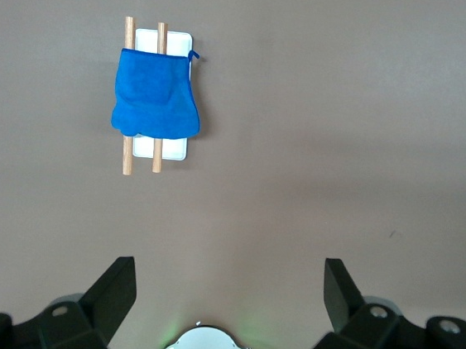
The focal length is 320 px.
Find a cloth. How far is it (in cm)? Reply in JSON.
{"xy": [154, 107], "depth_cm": 50.7}
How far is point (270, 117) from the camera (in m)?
0.631
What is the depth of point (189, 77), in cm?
55.8
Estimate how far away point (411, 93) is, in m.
0.626
